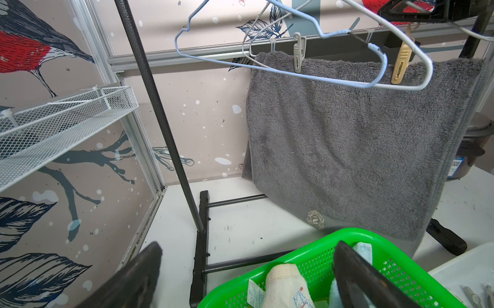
Q: Robot, how far up or down in your own frame do you need to shift to line up with the whitish plastic clothespin at 299,51? Give it in centimetres.
A: 9.6 centimetres up
Q: How far forward of the tool tip is the whitish plastic clothespin at 299,51, along the tool axis? Give it in centimetres.
A: 31.5 centimetres
Q: How far left or right should I steer the arm to line up with the whitish plastic clothespin at 299,51? Give it in centimetres.
A: 10.3 centimetres to the right
